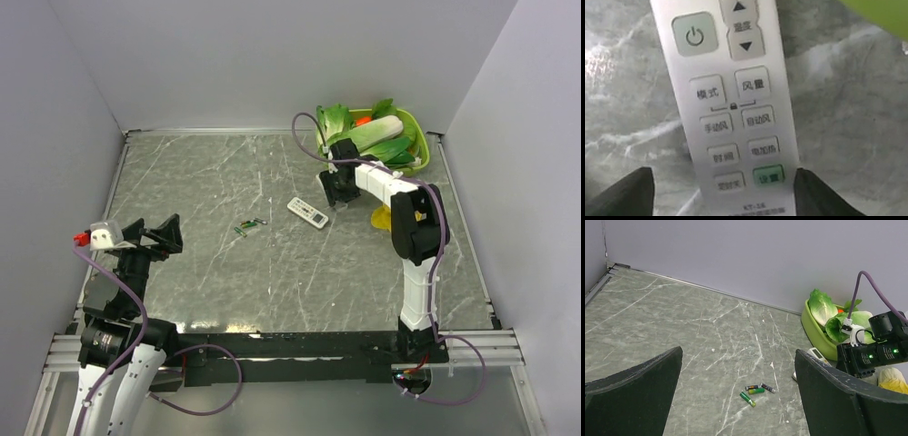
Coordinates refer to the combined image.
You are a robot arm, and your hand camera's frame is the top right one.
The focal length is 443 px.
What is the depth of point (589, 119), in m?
0.161
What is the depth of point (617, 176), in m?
0.172
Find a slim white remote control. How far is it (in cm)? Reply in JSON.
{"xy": [727, 100], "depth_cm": 13.2}
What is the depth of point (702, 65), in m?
0.126
